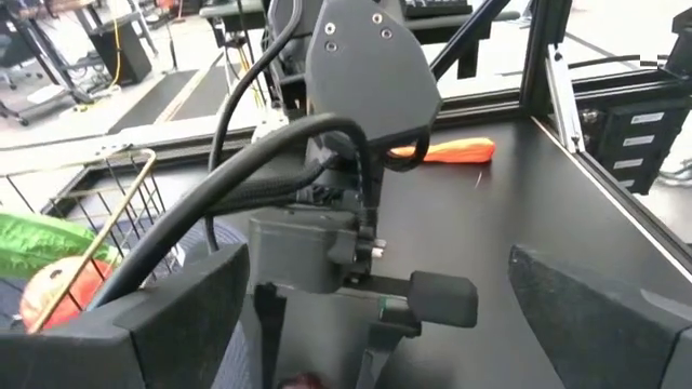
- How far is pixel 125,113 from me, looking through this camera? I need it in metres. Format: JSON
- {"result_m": 3.11}
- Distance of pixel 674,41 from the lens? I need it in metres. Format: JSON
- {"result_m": 0.52}
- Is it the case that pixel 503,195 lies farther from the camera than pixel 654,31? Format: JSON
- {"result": false}
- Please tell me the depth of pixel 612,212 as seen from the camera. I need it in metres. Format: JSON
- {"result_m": 0.36}
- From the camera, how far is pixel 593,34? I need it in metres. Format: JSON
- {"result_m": 2.94}
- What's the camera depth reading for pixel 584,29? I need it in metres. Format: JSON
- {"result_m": 3.07}
